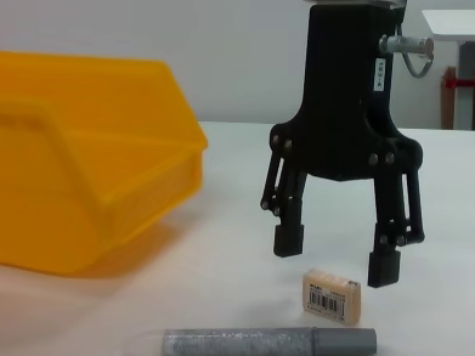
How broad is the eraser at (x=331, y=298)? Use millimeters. 34 millimeters
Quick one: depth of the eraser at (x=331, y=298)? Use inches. 16.3 inches
